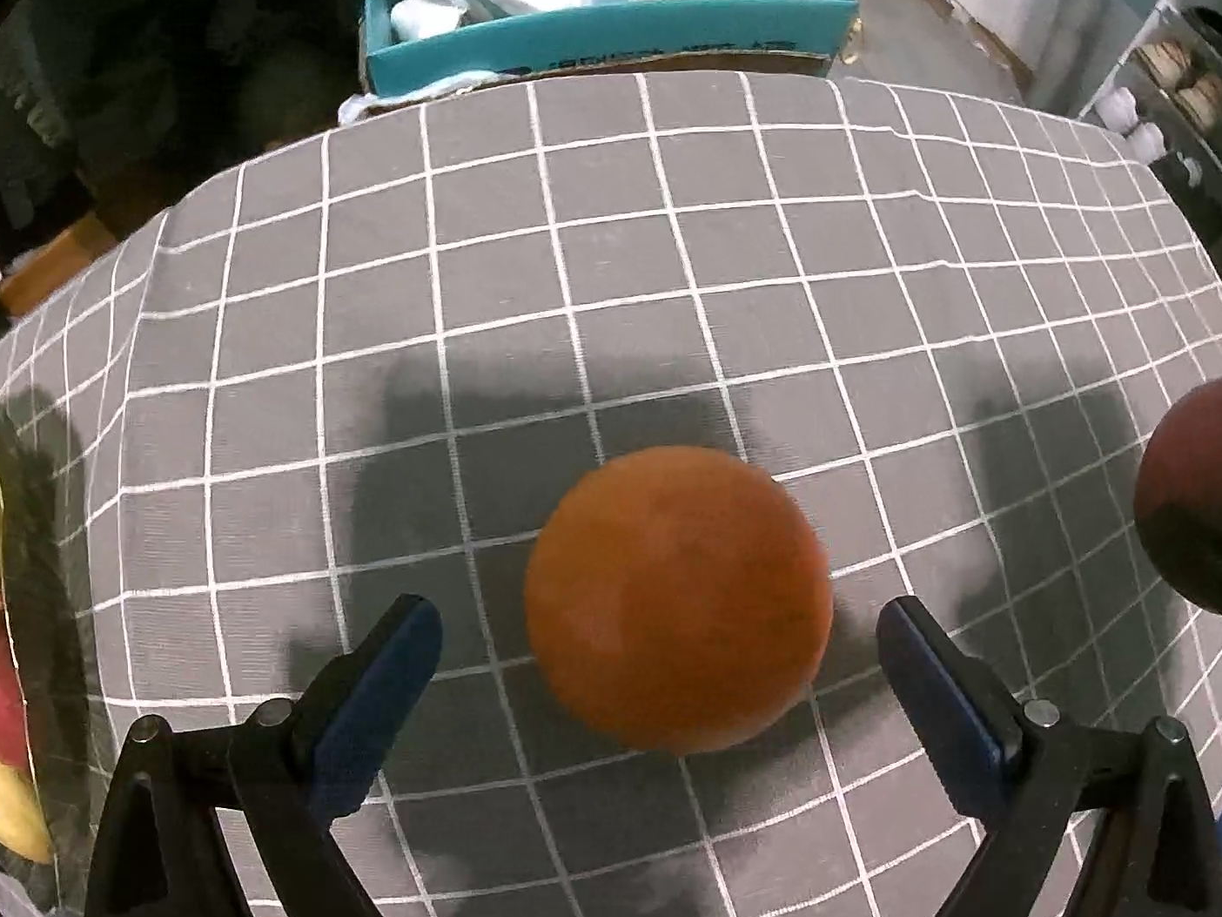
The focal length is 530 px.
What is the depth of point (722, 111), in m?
0.17
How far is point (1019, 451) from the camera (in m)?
0.17
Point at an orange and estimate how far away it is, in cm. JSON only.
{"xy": [676, 582], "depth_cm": 8.9}
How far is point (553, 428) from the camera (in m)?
0.15
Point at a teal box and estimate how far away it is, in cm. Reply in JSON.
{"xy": [652, 28], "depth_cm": 26.2}
